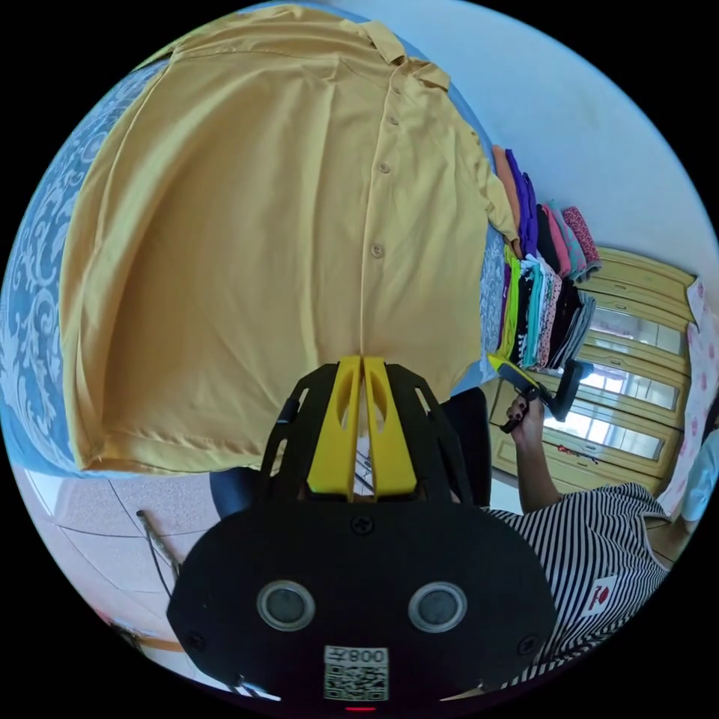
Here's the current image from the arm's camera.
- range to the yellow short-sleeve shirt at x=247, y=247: 5.3 in.
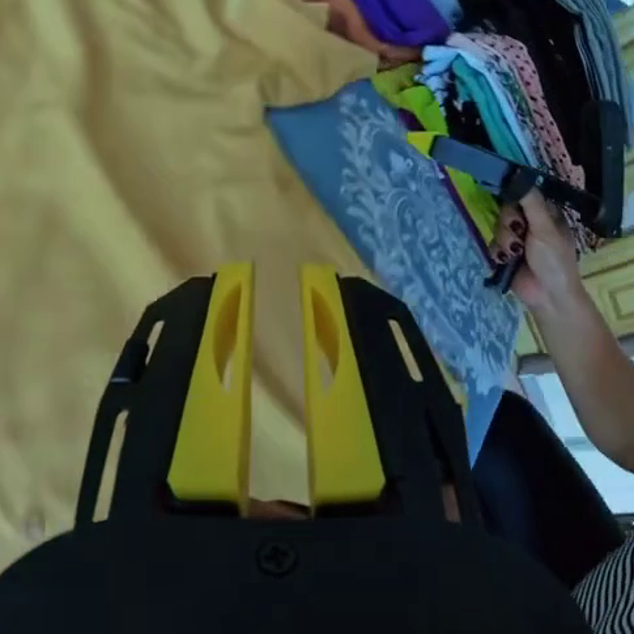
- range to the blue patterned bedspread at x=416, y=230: 20.2 in.
